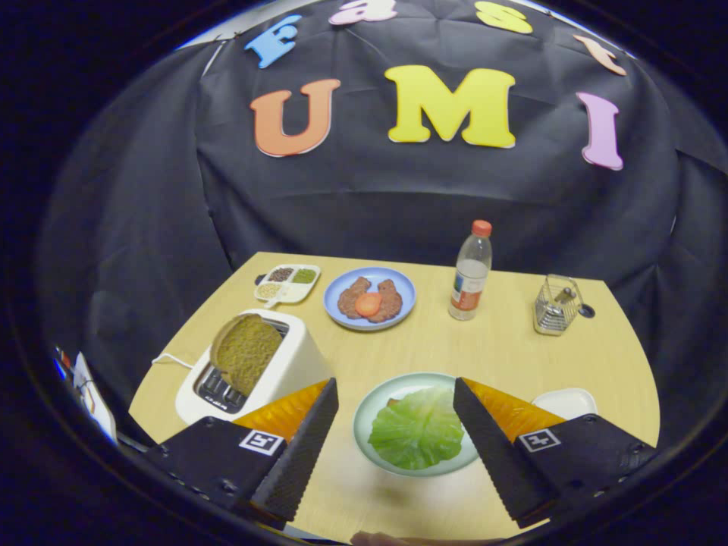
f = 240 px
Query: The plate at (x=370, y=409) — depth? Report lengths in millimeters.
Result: Roughly 303mm from the viewpoint.
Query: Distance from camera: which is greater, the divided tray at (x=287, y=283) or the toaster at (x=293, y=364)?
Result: That would be the divided tray.
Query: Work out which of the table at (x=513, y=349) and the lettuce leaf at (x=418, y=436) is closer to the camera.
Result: The lettuce leaf sits closer.
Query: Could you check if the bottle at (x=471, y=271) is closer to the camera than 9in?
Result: no
